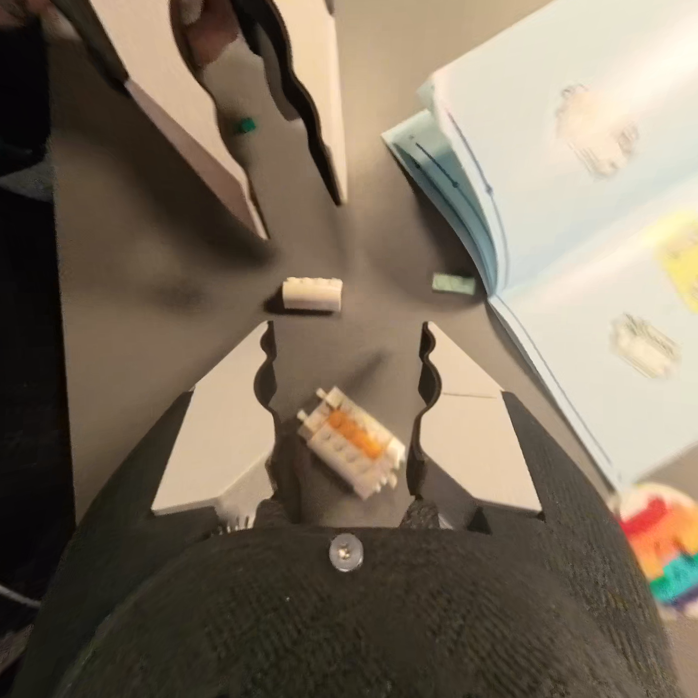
- Report the depth value at the spot at pixel column 346, row 383. (Unit: centimetres)
- 17.0cm
- closer one? the spot at pixel column 183, row 66 / the spot at pixel column 277, row 220
- the spot at pixel column 183, row 66
- What is the distance between the camera and the spot at pixel column 62, row 527 (centimetres)?
- 18.1cm
- Please compute the straight-line distance between the spot at pixel column 690, row 626 and the spot at pixel column 62, row 527. (Unit: centimetres)
- 35.8cm
- What's the straight distance from the spot at pixel column 73, row 202 over to the spot at pixel column 277, row 220 (centimetres)?
- 12.9cm
